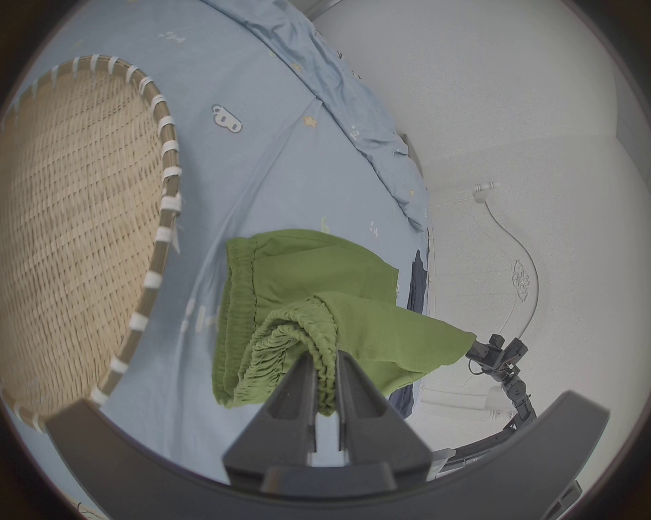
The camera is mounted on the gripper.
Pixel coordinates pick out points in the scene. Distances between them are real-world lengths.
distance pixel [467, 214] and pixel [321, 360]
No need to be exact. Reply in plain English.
Looks like 1.35 m.
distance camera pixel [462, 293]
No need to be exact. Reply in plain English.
Estimated at 0.84 m.
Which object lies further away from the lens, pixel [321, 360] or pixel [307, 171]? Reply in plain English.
pixel [307, 171]
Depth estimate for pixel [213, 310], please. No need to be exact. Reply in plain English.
Close to 0.16 m.
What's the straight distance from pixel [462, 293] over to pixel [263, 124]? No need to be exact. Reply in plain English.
Roughly 1.15 m.
